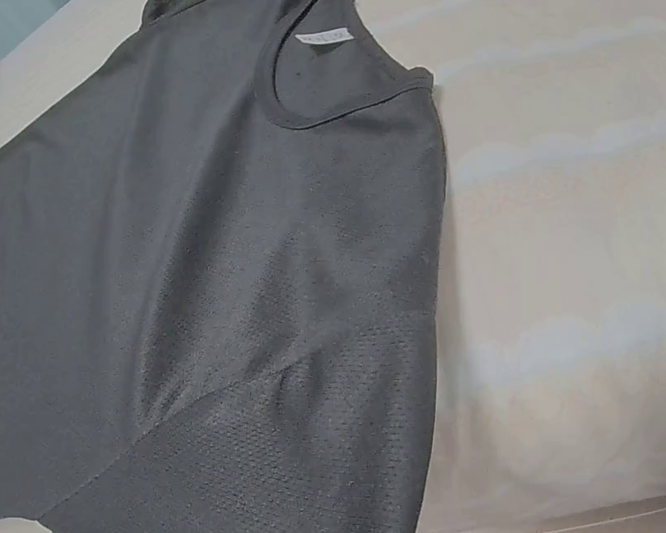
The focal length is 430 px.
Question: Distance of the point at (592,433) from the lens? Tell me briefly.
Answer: About 12.3cm.

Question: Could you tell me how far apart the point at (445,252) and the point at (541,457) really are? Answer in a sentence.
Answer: It comes to 8.1cm.

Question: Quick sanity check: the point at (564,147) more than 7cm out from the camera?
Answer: Yes

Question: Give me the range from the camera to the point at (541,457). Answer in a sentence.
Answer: The point at (541,457) sits about 13.0cm away.

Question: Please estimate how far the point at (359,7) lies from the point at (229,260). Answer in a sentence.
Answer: I'd say 21.1cm.

